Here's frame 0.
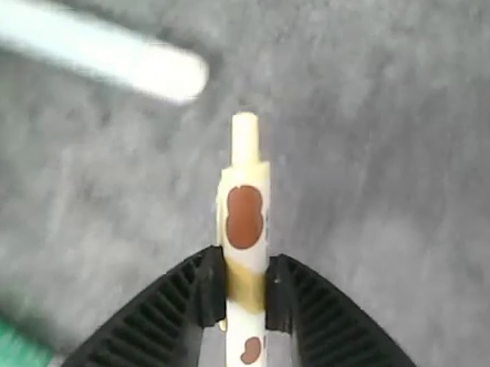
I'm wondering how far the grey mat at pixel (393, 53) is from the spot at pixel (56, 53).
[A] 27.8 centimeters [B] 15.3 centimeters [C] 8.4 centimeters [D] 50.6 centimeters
C
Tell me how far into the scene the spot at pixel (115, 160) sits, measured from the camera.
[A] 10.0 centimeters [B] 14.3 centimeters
B
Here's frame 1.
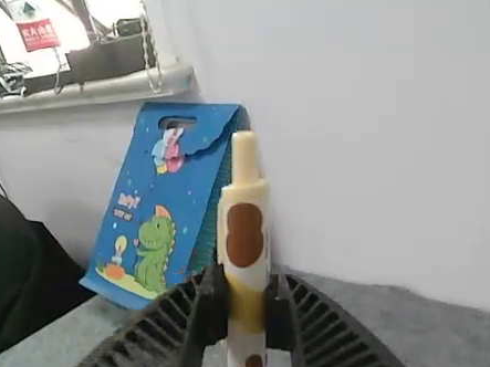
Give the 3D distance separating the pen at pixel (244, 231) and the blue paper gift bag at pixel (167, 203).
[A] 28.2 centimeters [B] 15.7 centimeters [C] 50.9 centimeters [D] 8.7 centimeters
C
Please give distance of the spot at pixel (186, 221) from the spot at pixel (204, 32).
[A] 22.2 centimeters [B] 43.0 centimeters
A
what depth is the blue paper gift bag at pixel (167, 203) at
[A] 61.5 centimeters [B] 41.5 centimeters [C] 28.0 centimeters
A
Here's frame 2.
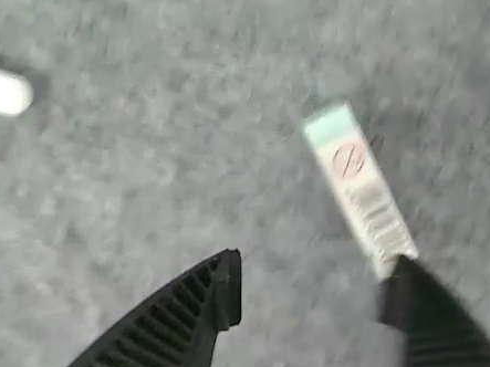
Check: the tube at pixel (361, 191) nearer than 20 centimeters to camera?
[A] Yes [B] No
A
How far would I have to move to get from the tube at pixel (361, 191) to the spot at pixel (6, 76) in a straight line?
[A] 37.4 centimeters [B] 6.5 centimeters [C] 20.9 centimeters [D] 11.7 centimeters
D
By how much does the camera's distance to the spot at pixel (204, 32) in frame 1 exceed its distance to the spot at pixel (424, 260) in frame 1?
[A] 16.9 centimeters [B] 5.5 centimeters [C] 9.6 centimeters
C
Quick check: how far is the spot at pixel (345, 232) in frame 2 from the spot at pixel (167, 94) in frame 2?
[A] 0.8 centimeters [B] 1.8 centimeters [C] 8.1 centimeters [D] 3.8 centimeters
C
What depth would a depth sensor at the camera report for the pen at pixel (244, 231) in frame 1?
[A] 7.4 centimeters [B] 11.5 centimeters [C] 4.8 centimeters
B
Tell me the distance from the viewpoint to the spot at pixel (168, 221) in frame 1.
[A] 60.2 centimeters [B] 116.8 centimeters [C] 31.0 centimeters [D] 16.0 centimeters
A
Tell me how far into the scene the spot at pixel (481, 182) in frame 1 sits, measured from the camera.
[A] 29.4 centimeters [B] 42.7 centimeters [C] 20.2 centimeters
B
